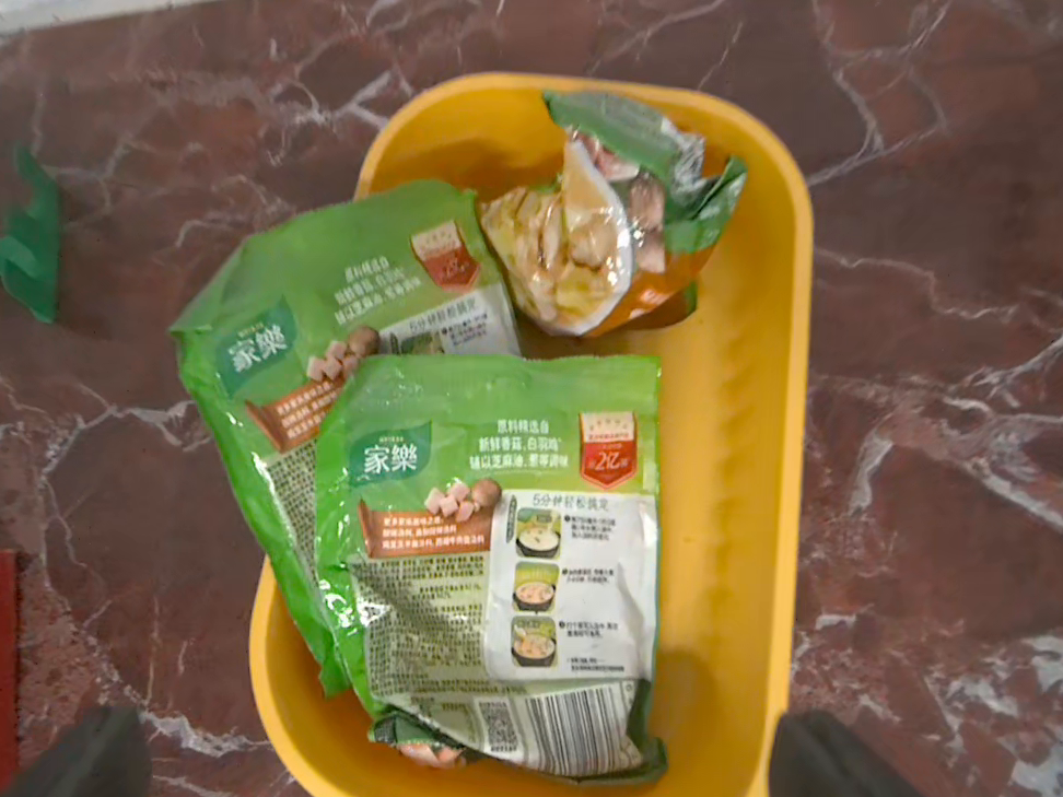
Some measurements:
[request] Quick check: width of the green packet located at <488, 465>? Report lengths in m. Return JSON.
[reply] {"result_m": 0.126}
